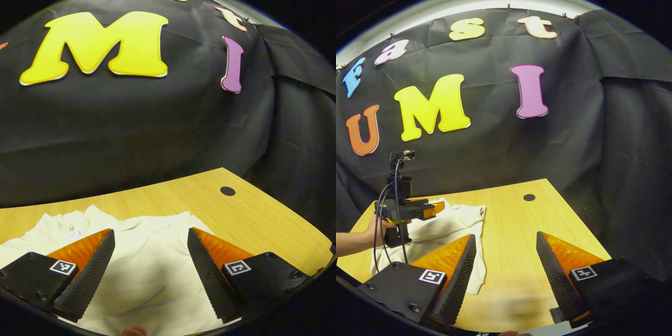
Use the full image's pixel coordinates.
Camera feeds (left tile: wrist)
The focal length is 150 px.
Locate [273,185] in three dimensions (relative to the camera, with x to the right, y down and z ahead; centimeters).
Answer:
(58.3, 10.3, 66.7)

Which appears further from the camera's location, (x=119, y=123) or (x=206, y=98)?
(x=206, y=98)

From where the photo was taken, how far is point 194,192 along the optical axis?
1.463ft

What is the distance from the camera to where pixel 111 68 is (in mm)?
236

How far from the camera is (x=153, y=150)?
405 millimetres

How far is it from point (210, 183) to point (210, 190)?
4.8 centimetres

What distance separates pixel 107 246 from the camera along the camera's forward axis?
10.7 centimetres

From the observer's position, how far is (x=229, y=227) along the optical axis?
31.8 cm

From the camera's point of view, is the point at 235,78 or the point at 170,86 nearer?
the point at 170,86

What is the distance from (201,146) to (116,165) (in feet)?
0.969

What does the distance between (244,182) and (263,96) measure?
21.10 inches

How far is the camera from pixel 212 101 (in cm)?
42.7

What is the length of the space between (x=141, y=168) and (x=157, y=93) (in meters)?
0.237

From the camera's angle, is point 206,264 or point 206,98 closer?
point 206,264

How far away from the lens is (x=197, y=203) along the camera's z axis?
15.70 inches

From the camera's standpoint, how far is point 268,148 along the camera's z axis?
2.294 feet

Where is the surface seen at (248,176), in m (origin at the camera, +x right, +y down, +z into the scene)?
(0.461, 0.050, 0.768)
